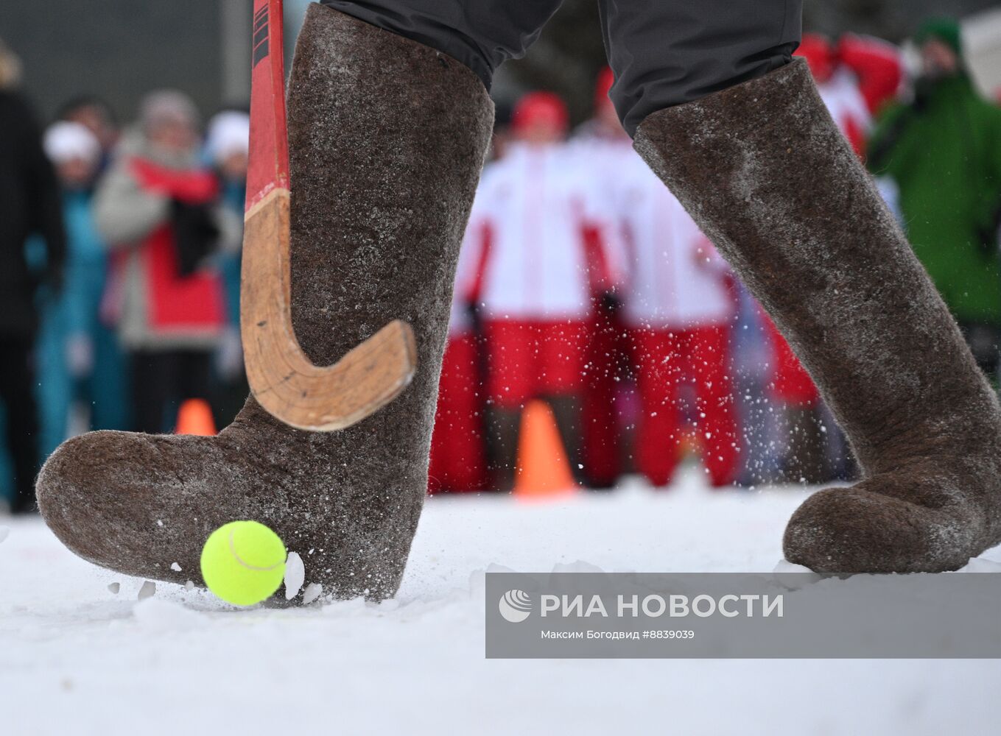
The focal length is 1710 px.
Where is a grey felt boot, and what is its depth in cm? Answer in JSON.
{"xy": [342, 293], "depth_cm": 133.3}
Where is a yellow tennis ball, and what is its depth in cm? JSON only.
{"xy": [243, 562], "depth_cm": 129.8}
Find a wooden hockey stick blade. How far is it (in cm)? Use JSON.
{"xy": [284, 352], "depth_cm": 130.0}
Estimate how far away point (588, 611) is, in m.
1.25
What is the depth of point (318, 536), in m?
1.33
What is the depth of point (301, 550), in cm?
133.2
